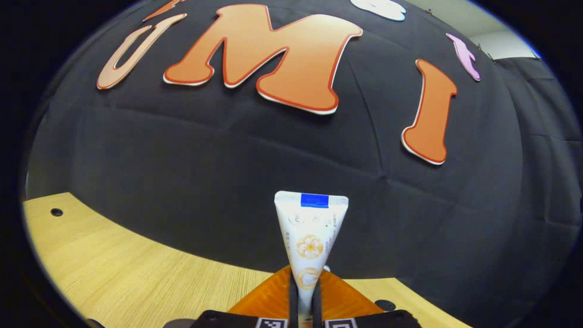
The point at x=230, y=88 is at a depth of 33.9 cm.
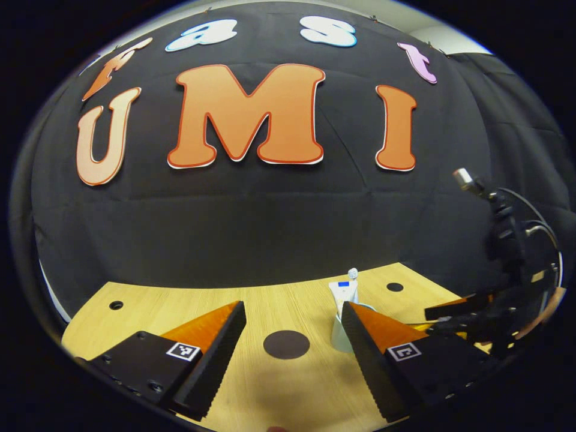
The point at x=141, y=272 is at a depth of 48.1 cm.
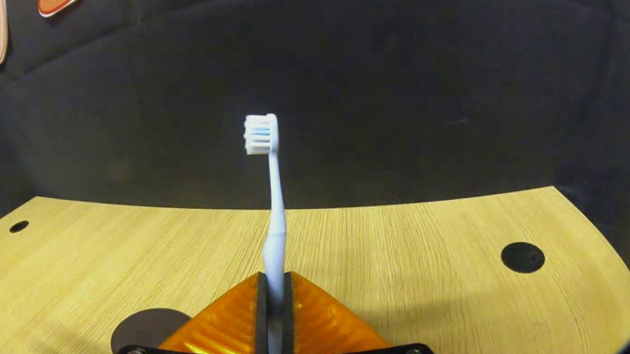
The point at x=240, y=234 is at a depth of 35.6 cm.
